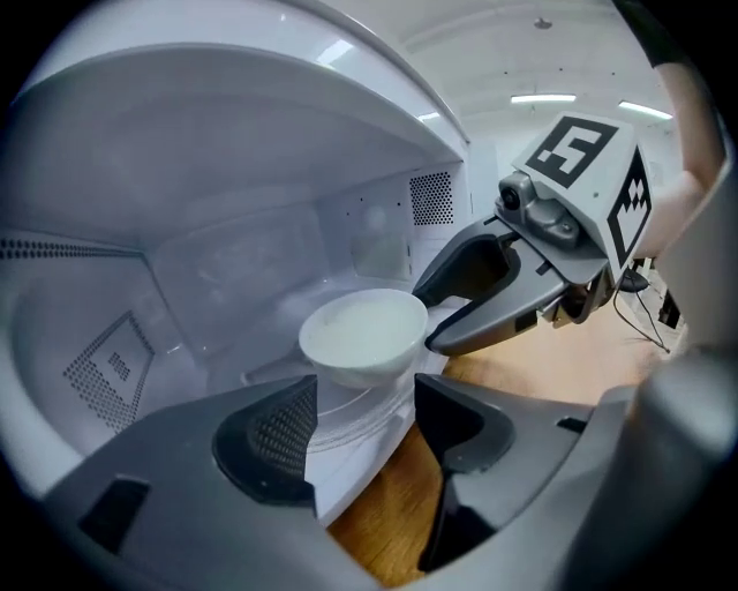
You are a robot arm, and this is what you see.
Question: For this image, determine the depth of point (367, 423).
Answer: approx. 10.6cm

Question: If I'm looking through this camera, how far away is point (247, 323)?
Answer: approx. 25.1cm

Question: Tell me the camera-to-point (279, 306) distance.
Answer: approx. 29.3cm

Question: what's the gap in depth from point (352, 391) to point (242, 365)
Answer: approx. 4.3cm

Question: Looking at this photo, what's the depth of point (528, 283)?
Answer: approx. 8.3cm

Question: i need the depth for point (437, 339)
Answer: approx. 11.1cm

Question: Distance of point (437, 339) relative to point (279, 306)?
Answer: approx. 27.6cm

